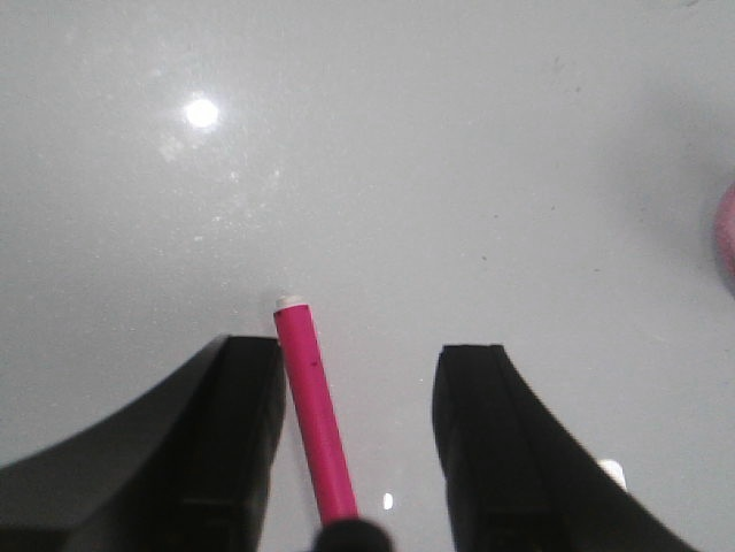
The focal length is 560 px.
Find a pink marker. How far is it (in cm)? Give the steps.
Location: (294, 322)
Endpoints: (298, 413), (332, 404)
Size in pixels = √((332 − 298)² + (413 − 404)²) = 35 px
Real size ≈ 1.5 cm
Distance = focal length × real size ÷ size in pixels = 560 × 1.5 ÷ 35 = 24.0 cm
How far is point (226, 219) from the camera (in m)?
0.263
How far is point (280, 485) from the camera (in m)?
0.239
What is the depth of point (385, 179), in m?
0.274
